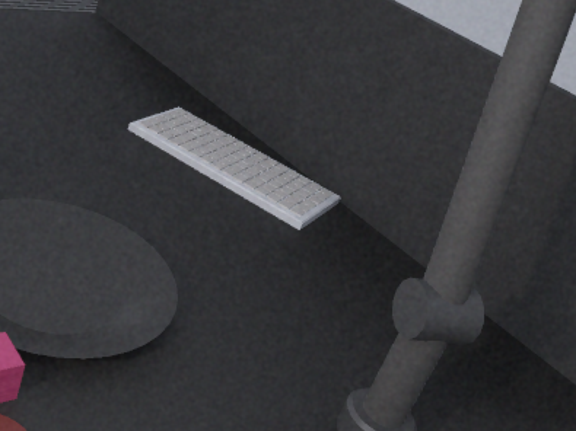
Measured from the camera, the closer of the keyboard at (236, 166) and the plate at (50, 278) is the plate.
Comparing the spot at pixel (458, 57) and the spot at pixel (133, 332), the smaller distance from the camera belongs to the spot at pixel (133, 332).
Of the spot at pixel (538, 239) and the spot at pixel (293, 0), the camera is farther from the spot at pixel (293, 0).
